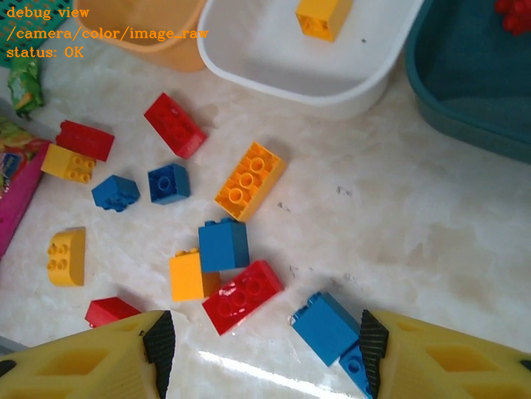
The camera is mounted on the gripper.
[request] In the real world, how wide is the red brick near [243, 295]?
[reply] Approximately 0.030 m.
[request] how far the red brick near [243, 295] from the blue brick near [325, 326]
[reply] Approximately 0.072 m.
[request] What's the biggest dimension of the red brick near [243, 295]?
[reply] Approximately 0.066 m.
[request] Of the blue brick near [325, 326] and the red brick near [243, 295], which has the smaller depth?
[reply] The blue brick.
